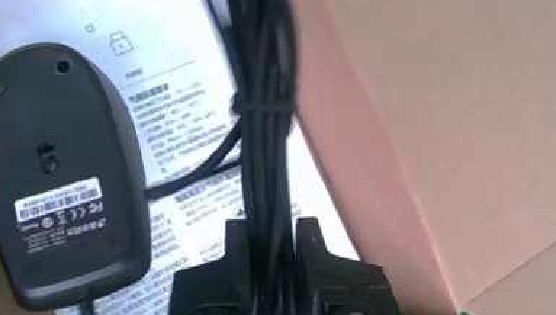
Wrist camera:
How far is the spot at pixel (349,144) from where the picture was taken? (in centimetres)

Close to 30.5 cm.

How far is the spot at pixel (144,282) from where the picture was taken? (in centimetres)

Close to 27.2 cm.

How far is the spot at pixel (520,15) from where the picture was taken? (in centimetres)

Close to 32.7 cm.

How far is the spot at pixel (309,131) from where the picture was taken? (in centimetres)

Close to 32.2 cm.

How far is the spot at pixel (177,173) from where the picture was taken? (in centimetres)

Close to 28.9 cm.

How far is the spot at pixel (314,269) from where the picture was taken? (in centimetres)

Close to 13.1 cm.

